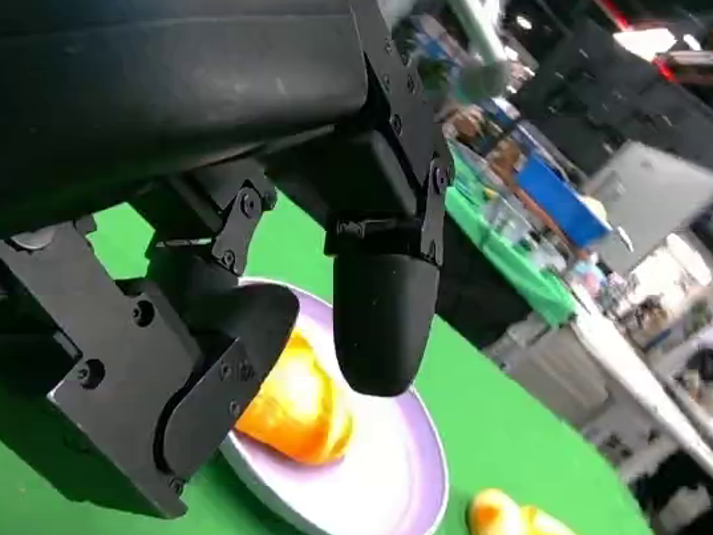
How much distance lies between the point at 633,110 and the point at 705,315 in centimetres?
340.6

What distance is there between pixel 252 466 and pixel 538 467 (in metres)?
0.414

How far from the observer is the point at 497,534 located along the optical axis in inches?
14.17

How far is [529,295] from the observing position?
3.611 feet

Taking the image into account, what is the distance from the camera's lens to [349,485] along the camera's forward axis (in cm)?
32.0

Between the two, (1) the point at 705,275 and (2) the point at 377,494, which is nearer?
(2) the point at 377,494

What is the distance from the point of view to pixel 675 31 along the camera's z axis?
181.58 inches

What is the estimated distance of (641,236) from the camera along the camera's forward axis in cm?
139.3

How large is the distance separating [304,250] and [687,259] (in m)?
5.201

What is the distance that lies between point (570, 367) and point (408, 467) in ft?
14.641

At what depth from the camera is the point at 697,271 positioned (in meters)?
4.696

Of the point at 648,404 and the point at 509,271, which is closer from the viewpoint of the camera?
the point at 509,271

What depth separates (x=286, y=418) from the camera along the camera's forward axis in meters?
0.276

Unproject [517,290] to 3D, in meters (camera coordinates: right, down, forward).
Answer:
(0.343, 0.048, 1.107)

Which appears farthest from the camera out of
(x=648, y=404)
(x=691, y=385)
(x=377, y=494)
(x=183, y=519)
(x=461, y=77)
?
(x=691, y=385)

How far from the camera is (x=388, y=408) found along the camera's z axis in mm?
400

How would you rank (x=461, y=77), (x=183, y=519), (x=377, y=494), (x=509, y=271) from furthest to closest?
1. (x=461, y=77)
2. (x=509, y=271)
3. (x=377, y=494)
4. (x=183, y=519)

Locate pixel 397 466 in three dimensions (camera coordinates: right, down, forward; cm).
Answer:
(2.8, 13.7, 36.0)

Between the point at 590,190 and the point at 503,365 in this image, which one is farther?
the point at 590,190

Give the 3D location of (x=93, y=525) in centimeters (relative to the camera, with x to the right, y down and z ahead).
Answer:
(-10.1, 10.0, 20.6)

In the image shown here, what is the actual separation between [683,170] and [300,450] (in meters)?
1.556

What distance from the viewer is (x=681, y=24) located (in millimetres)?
4519

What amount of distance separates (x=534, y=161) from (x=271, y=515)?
104.4cm
